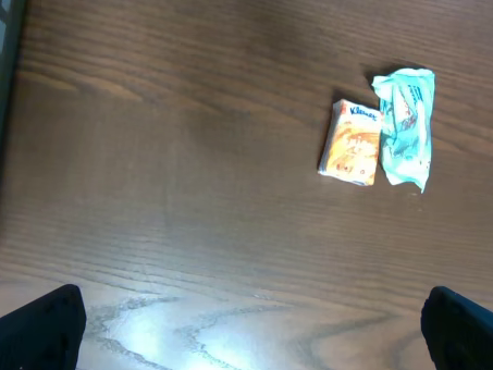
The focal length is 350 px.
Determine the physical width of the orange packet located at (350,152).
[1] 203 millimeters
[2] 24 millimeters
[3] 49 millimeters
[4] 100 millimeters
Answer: [3] 49 millimeters
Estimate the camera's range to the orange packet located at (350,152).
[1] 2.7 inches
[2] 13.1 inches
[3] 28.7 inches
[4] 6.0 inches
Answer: [2] 13.1 inches
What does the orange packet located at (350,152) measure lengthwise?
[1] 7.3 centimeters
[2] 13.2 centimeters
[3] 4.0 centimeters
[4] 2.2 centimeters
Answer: [1] 7.3 centimeters
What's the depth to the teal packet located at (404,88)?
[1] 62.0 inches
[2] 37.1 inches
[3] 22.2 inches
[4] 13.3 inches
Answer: [4] 13.3 inches
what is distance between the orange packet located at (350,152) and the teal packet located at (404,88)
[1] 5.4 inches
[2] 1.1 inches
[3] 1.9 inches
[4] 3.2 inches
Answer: [4] 3.2 inches
